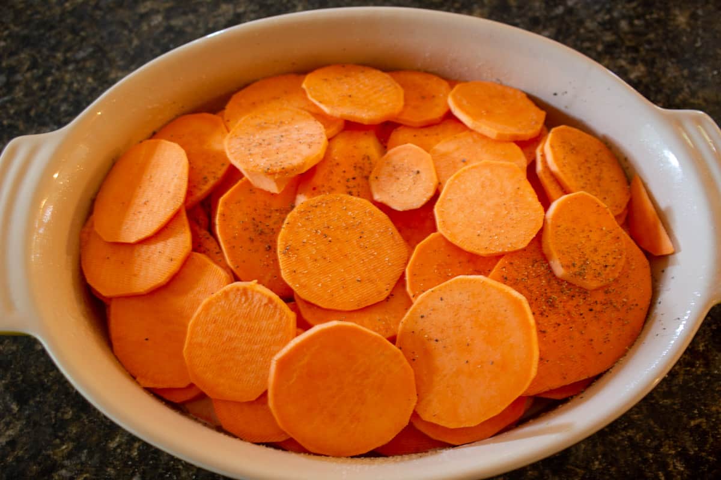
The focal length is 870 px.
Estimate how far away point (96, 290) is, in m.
0.376
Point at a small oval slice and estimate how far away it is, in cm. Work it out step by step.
Pixel: (469, 349)
Edge pixels: (452, 426), (483, 277)
Size in the image = √((483 - 452)² + (426 - 277)²) = 152 px
Physical size ≈ 6.1 cm
Depth = focal length × physical size / size in the image = 870 × 6.1 / 152 = 34.9 cm
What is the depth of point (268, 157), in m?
0.389
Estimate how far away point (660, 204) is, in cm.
38.4
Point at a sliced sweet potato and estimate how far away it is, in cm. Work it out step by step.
Pixel: (577, 314)
Edge pixels: (489, 275), (639, 332)
Size in the image = √((639 - 489)² + (332 - 275)²) = 160 px
Physical size ≈ 6.7 cm
Depth = focal length × physical size / size in the image = 870 × 6.7 / 160 = 36.4 cm
